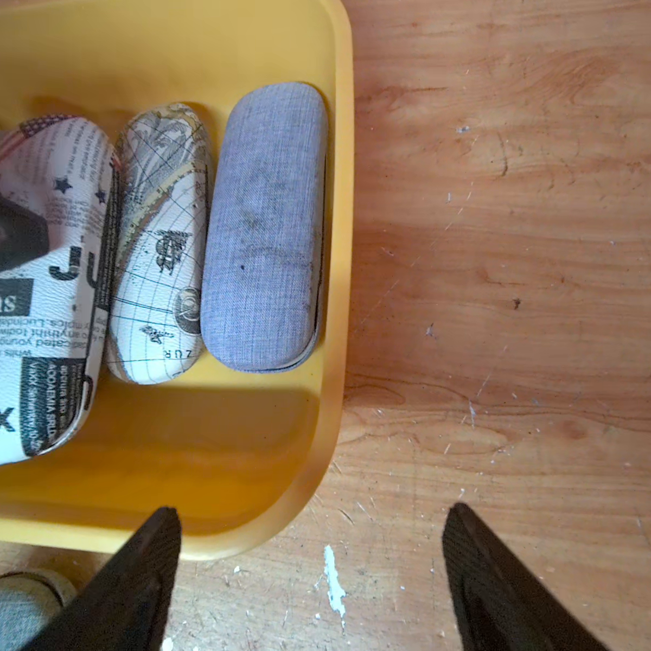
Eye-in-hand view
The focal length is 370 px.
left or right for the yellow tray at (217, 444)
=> Left.
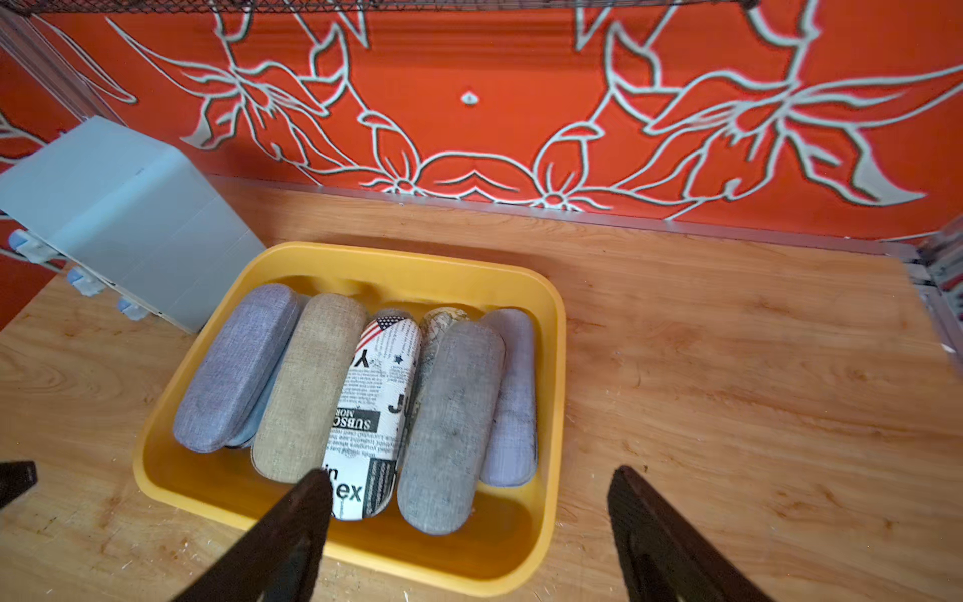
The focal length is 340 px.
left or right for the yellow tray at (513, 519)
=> Right.
